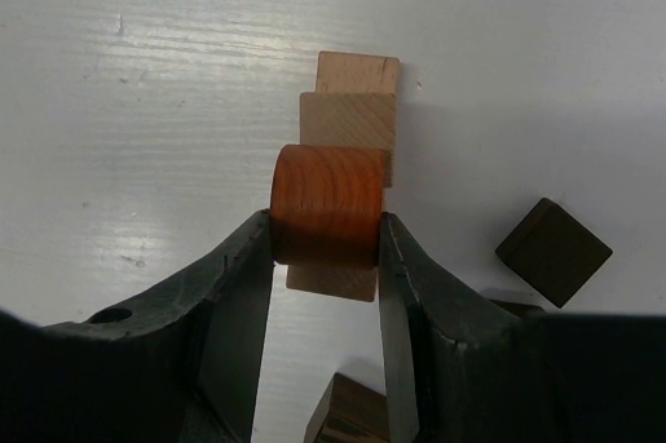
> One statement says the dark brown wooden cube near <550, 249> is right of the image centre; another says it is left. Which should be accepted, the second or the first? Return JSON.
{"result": "the first"}
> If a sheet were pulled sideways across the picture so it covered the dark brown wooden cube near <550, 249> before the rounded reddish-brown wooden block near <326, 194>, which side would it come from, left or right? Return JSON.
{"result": "right"}
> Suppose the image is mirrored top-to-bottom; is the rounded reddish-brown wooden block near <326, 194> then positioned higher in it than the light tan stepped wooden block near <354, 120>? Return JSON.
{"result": "yes"}
